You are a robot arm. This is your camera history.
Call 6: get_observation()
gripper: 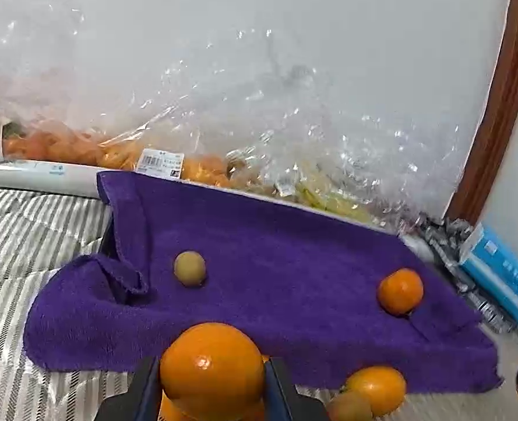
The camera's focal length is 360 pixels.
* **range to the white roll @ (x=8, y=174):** 30.5 centimetres.
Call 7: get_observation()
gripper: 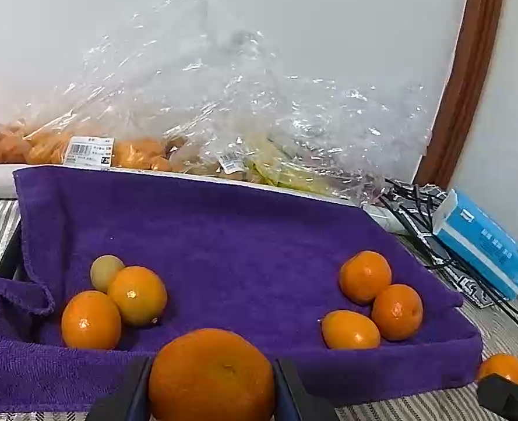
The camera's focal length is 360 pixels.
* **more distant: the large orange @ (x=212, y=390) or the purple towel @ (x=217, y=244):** The purple towel.
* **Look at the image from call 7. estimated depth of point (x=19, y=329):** 14.3 centimetres.
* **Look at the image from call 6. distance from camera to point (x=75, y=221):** 29.7 centimetres.
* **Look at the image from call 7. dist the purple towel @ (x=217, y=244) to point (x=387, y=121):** 36.3 centimetres.
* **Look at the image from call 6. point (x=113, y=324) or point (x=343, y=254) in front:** Point (x=113, y=324).
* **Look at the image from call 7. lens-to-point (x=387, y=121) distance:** 51.9 centimetres.
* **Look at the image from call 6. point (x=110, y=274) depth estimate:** 19.2 centimetres.
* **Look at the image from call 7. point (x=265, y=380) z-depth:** 9.9 centimetres.
